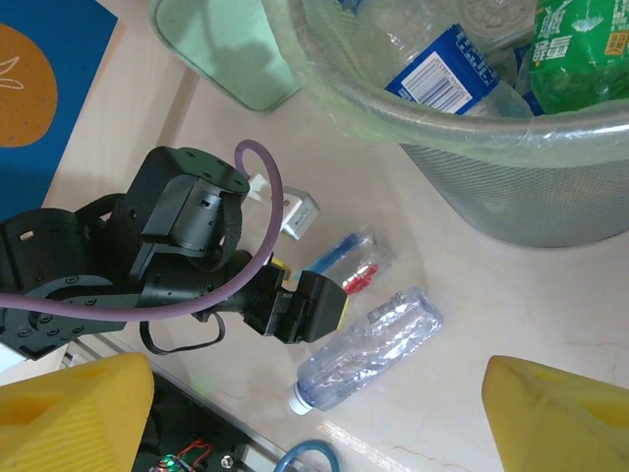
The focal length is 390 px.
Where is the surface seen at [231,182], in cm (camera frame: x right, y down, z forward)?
(-5.6, -3.7, 26.9)

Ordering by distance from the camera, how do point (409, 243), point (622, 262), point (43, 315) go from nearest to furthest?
point (43, 315)
point (622, 262)
point (409, 243)

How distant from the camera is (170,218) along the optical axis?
0.244 metres

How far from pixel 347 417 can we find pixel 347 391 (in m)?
0.046

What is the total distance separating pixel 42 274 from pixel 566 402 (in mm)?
242

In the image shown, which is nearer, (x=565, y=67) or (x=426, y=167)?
(x=565, y=67)

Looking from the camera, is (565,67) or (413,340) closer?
(565,67)

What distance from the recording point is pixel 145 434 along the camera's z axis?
42.0cm

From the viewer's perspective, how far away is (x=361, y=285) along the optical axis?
0.439 meters

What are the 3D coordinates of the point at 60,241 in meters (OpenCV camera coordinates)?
(-0.151, 0.003, 0.229)

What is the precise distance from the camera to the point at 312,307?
333 mm

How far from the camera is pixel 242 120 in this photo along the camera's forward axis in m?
0.610

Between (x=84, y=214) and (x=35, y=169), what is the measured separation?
0.414 meters

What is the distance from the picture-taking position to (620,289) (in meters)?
0.330

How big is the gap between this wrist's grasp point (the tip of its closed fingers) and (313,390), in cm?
32.3

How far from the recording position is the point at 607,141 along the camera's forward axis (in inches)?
4.81

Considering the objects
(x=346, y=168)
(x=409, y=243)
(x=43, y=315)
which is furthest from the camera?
(x=346, y=168)

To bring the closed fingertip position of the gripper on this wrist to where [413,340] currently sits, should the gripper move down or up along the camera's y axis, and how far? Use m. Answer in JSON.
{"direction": "down", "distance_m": 0.065}

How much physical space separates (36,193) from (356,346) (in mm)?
537

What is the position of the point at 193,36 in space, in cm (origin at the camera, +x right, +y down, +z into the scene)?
(-13.5, -22.5, 43.3)

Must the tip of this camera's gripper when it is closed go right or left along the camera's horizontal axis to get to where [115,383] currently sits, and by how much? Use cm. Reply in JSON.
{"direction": "left", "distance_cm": 4.1}

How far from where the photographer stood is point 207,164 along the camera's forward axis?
26.8 centimetres

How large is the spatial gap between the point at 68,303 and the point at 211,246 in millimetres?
93

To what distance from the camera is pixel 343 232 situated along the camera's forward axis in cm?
47.4

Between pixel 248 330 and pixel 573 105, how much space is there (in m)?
0.425

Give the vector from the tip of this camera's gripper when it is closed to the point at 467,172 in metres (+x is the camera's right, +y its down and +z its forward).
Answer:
(0.083, -0.068, 0.116)

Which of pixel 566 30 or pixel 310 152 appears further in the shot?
pixel 310 152
